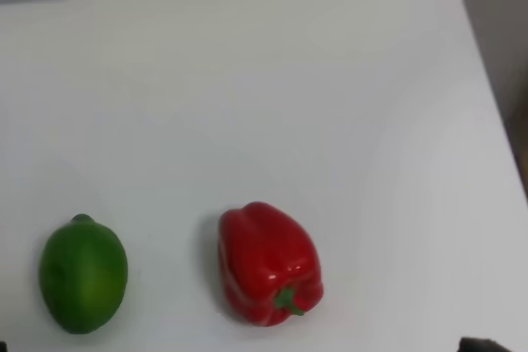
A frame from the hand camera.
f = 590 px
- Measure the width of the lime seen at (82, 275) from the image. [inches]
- 2.7 in
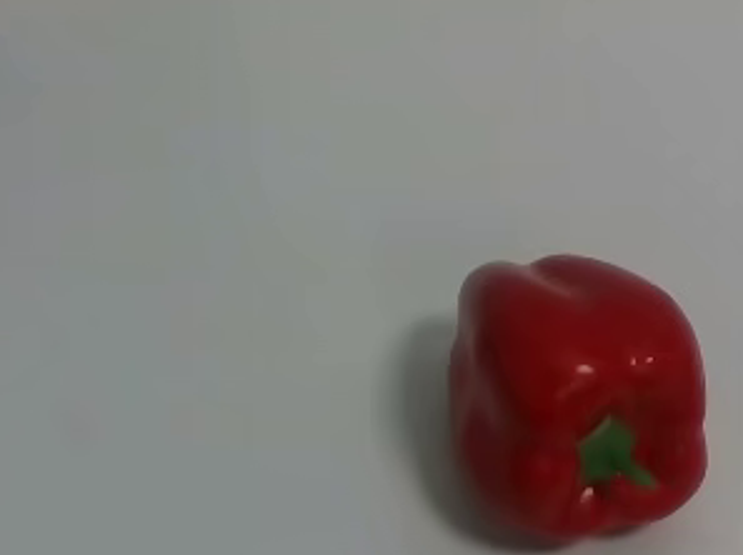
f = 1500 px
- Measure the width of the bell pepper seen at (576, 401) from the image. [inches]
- 3.0 in
